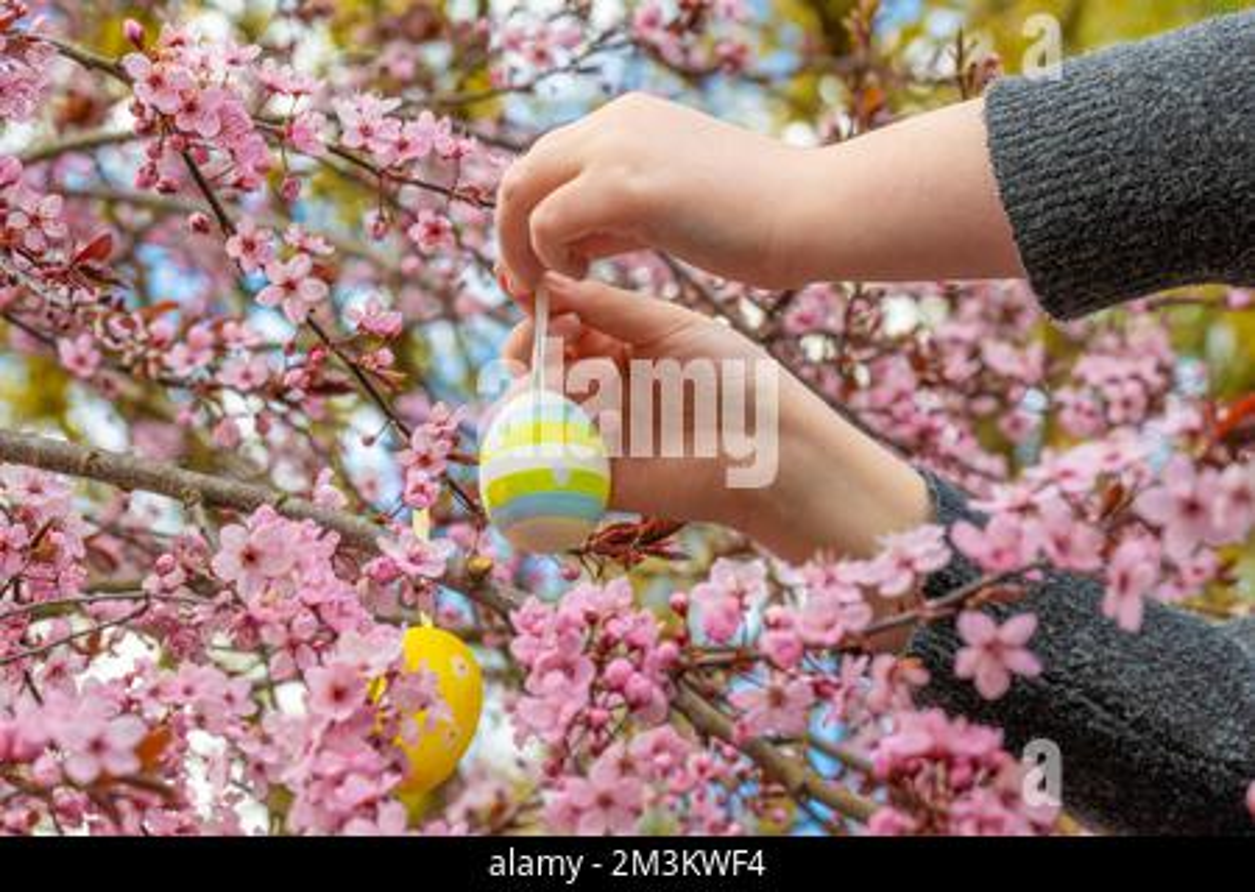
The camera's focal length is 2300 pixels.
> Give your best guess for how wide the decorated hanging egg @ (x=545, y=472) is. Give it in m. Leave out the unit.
0.046
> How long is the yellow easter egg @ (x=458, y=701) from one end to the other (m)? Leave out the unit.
0.058
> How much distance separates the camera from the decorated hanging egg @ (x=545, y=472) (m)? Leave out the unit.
0.806
